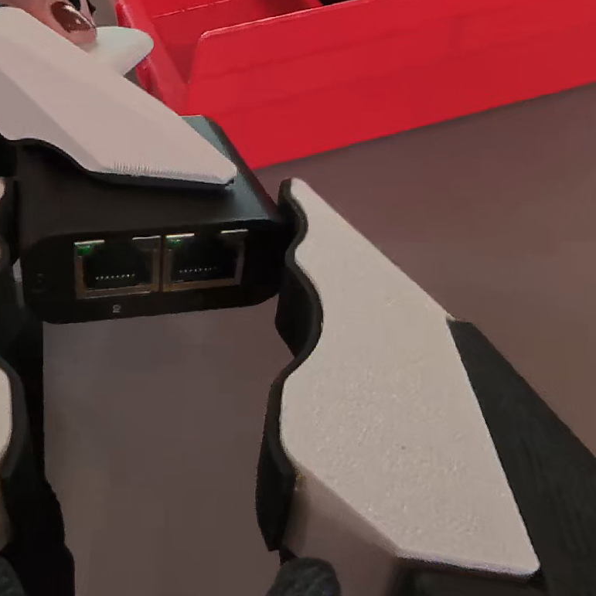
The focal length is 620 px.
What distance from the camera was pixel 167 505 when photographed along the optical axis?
0.817ft

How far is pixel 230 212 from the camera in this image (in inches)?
4.56

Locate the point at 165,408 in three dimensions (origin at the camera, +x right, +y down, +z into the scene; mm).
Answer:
(-60, 48, 272)

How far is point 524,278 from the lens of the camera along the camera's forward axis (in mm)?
332

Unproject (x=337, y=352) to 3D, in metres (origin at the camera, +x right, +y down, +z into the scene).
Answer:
(0.004, 0.007, 0.091)

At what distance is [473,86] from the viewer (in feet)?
1.224

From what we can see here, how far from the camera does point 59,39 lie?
0.122 metres

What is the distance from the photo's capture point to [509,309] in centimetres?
32.0

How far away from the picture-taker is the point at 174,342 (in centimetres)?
29.2

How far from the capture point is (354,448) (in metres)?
0.078

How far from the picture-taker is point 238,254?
119mm
